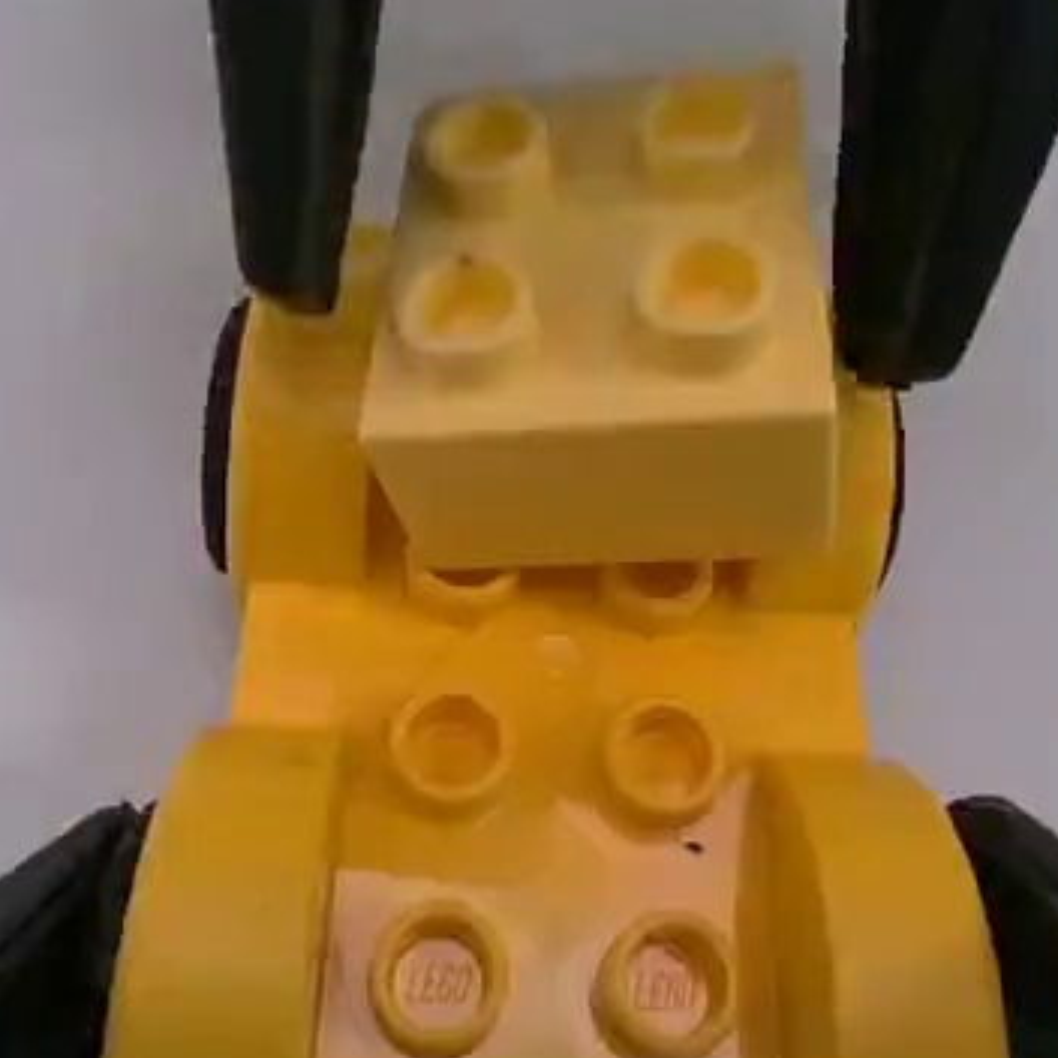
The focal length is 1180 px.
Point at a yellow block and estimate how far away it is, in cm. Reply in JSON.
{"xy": [602, 371], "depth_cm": 8.0}
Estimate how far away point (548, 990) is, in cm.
8.2
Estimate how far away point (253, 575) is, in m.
0.10
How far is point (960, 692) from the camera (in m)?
0.12
